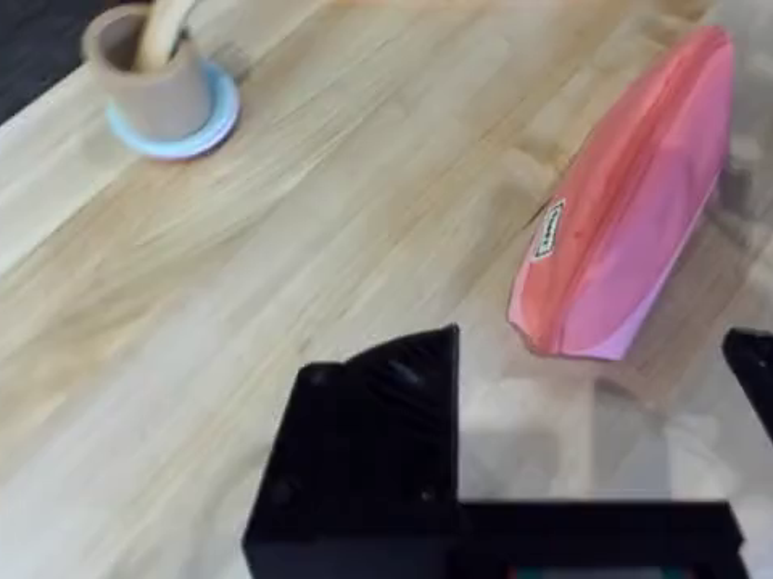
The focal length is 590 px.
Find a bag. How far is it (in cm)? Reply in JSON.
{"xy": [638, 182], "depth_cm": 30.7}
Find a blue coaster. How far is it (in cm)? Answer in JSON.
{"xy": [187, 147], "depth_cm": 38.0}
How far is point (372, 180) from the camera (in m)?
0.40
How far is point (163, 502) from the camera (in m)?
0.32
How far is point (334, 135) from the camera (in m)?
0.41
